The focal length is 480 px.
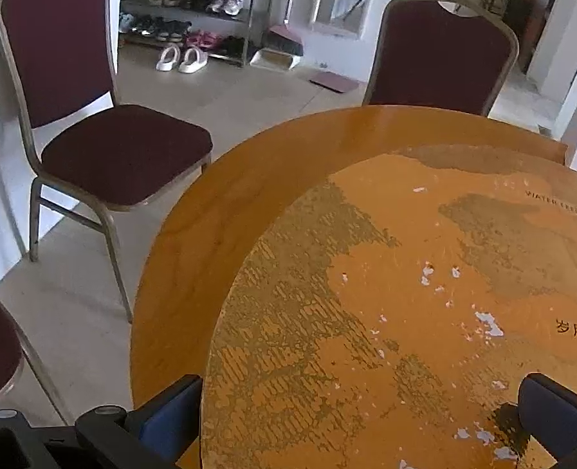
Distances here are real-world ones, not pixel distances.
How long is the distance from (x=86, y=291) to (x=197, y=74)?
172.6 centimetres

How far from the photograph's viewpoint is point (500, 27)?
1162 mm

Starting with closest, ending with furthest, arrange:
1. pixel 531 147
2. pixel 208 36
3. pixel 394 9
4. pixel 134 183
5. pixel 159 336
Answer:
pixel 159 336
pixel 531 147
pixel 134 183
pixel 394 9
pixel 208 36

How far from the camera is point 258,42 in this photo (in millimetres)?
2881

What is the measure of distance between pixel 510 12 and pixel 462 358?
16.112 feet

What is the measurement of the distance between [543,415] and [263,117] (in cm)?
235.1

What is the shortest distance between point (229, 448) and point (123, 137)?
1238 mm

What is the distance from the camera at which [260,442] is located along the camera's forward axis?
112 mm

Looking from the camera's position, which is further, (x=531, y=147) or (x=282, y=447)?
(x=531, y=147)

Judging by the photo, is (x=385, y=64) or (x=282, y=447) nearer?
(x=282, y=447)

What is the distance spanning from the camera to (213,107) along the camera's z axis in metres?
2.377

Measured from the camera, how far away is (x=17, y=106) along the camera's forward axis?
108.3 centimetres

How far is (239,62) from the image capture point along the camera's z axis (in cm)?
283.8

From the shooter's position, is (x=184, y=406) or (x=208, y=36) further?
(x=208, y=36)

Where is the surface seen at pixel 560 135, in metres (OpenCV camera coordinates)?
(1.748, -0.684, 2.727)

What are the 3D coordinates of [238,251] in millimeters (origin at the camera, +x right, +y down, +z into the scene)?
(-48, 16, 458)

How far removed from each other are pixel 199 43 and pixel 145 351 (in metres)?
2.851

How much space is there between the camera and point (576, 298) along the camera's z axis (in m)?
0.171

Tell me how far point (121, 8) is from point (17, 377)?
3.028 metres

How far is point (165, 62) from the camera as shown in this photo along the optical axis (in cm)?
269.7

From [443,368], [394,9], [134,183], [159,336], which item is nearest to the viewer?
[443,368]

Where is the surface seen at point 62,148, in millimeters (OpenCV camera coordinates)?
(-607, -230, 1163)

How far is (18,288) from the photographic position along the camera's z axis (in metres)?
1.322
